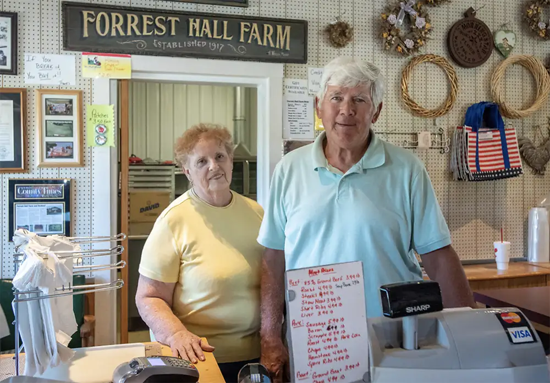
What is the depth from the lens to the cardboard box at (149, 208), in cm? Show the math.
Edges: (129, 202), (169, 202)
True size across the line of sight: about 33.2 cm
Size in the image = 169 - 129 = 40 px
Focal length: about 490 px
Depth = focal length * true size / size in the image = 490 * 33.2 / 40 = 406.7 cm
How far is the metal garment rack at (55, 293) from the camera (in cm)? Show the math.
Edges: (32, 231), (32, 376)
True size across the line of sight: about 35.1 cm
Size in the image = 376 - 231 = 145 px
Depth = focal length * true size / size in the image = 490 * 35.1 / 145 = 118.6 cm
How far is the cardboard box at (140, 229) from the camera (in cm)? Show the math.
Edges: (128, 228), (152, 228)
True size across the line of sight: about 19.1 cm
Size in the image = 152 - 128 = 24 px
Depth = focal length * true size / size in the image = 490 * 19.1 / 24 = 390.0 cm
